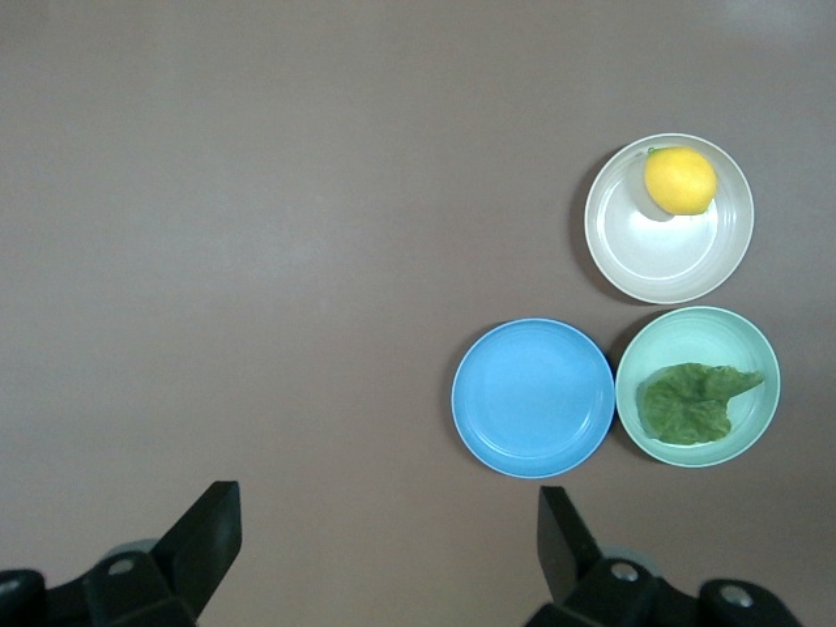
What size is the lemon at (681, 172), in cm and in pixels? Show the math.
Real span ≈ 7.8 cm
Opposite edges: (681, 145), (681, 214)
Span in the image = 214 - 145 = 69 px
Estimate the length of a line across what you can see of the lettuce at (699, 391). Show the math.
Real span ≈ 10.0 cm
Opposite edges: (699, 363), (699, 444)
Span in the image = 444 - 363 = 81 px
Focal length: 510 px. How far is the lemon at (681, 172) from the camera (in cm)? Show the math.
Depth = focal length * real span / span in the image = 510 * 7.8 / 69 = 57.7 cm
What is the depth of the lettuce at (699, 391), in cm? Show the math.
Depth = focal length * real span / span in the image = 510 * 10.0 / 81 = 63.0 cm
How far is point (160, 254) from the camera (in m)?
0.631
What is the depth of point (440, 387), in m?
0.636
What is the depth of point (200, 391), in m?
0.644
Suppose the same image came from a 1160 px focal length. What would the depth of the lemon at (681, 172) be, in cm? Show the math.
Depth = focal length * real span / span in the image = 1160 * 7.8 / 69 = 131.1 cm
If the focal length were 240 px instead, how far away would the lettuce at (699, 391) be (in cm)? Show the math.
Depth = focal length * real span / span in the image = 240 * 10.0 / 81 = 29.6 cm
